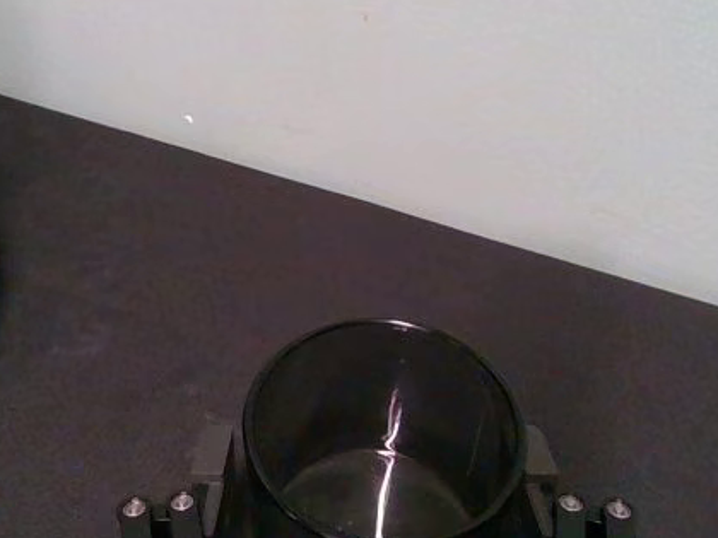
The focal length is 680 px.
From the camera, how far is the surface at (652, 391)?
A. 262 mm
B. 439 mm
A
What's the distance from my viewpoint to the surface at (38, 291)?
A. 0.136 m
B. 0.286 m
B
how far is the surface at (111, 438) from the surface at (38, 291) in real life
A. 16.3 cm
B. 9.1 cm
B
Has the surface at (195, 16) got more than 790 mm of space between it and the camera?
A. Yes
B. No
B
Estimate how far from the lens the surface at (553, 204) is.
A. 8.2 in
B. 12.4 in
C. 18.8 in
B
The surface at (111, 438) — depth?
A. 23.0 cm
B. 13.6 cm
A
